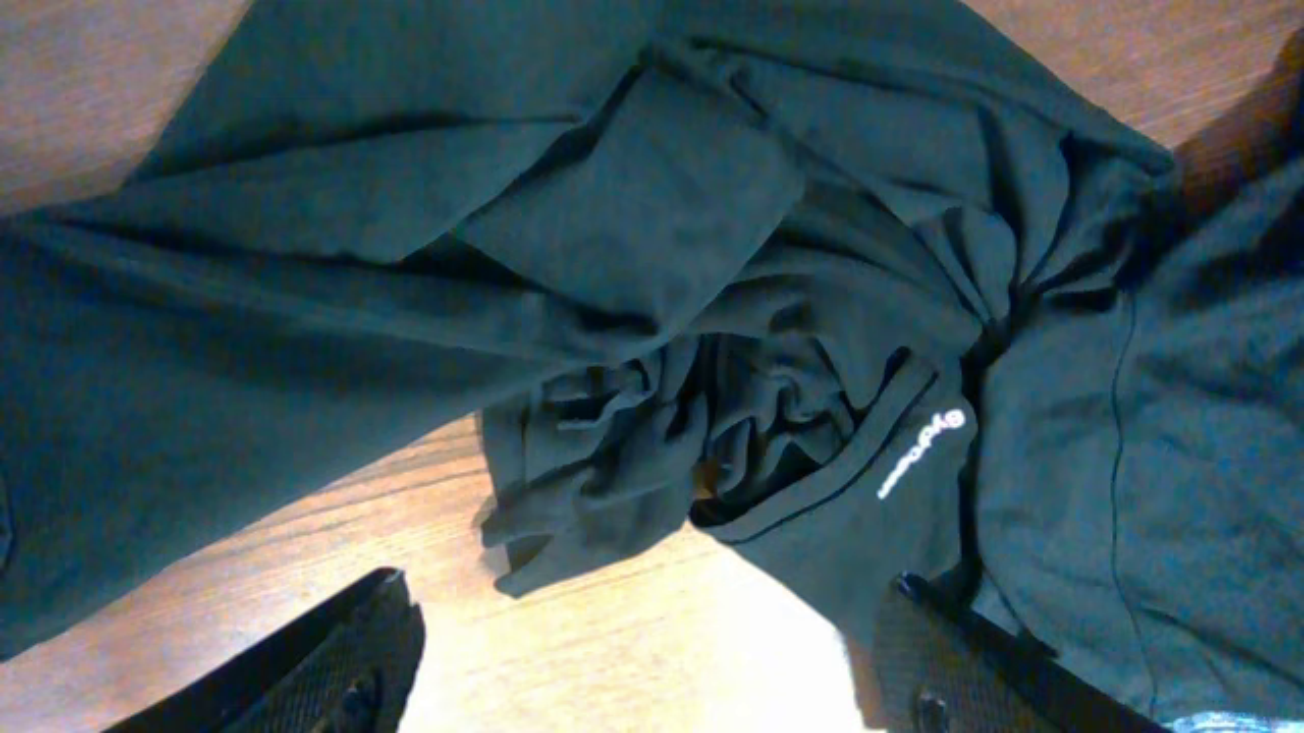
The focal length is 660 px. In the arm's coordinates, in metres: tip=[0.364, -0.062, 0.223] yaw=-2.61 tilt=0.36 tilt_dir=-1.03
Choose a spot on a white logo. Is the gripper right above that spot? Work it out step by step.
White logo: pixel (921, 448)
Where the gripper would land: (649, 410)
Offset right in the picture ≈ 0.118 m
Offset up in the picture ≈ -0.015 m
Picture right, in the arm's axes = (cos(yaw), sin(yaw)) = (cos(-2.61), sin(-2.61)) = (-0.862, -0.507)
Picture up, in the arm's axes = (-sin(yaw), cos(yaw)) = (0.507, -0.862)
Move = offset right * picture right + offset up * picture up = 0.118 * (-0.862, -0.507) + (-0.015) * (0.507, -0.862) = (-0.109, -0.047) m
New position = tip + move = (0.364, -0.062) + (-0.109, -0.047) = (0.255, -0.109) m
Distance to move = sqrt((-0.109)^2 + (-0.047)^2) = 0.119 m
Lined up (within 0.02 m)? 0.119 >= 0.02, so no
